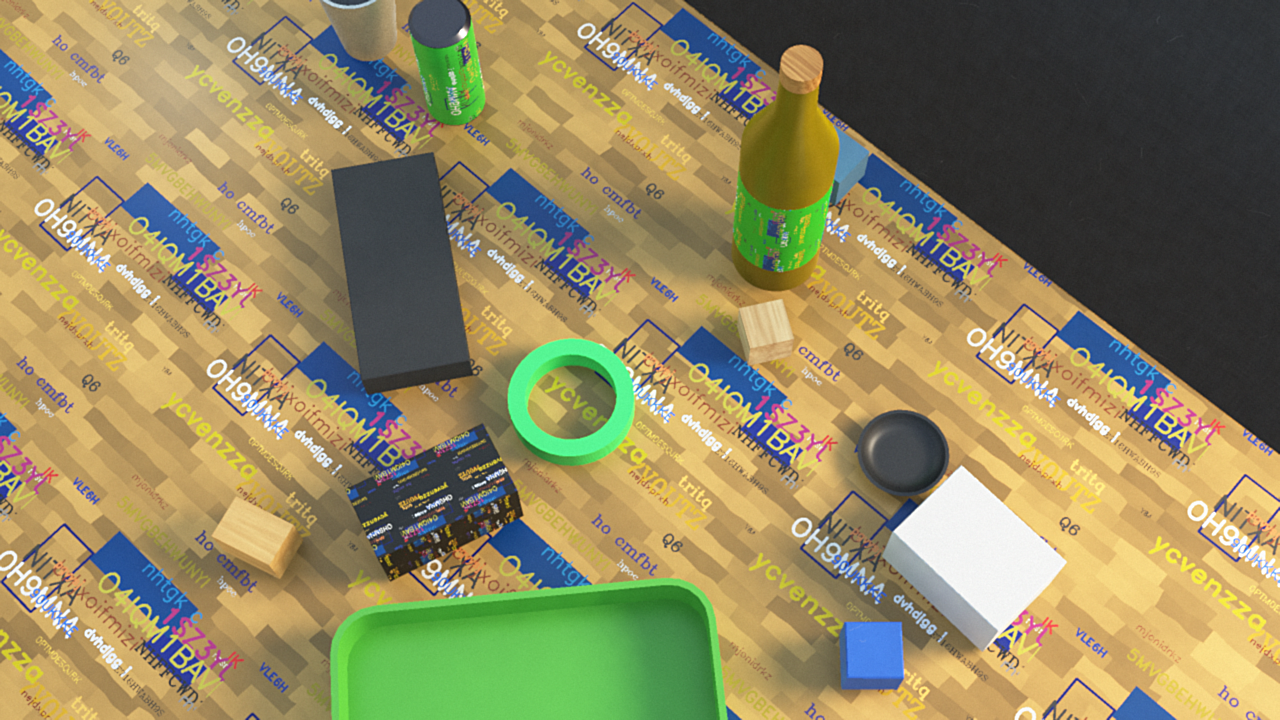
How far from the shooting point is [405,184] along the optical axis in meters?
1.471

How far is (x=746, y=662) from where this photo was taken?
1342 millimetres

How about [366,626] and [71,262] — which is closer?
[366,626]

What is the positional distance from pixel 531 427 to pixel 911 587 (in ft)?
1.095

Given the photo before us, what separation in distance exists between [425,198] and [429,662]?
15.70 inches

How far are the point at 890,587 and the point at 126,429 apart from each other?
646 millimetres

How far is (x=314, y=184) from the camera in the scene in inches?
59.49

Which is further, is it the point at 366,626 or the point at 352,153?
the point at 352,153

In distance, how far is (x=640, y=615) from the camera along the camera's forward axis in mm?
1354

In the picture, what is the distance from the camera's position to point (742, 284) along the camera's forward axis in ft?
4.820

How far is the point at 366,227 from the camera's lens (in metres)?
1.456

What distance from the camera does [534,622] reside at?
4.438 ft

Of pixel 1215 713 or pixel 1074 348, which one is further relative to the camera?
pixel 1074 348

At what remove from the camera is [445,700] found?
1329 millimetres

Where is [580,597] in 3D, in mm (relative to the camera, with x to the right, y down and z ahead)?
(-47, 186, 1330)

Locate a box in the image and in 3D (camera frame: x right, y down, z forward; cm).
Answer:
(435,502), at (-16.0, 11.1, 132.5)

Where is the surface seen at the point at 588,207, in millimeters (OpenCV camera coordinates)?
(-45, -135, 1500)

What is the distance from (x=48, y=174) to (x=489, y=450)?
1.657 ft
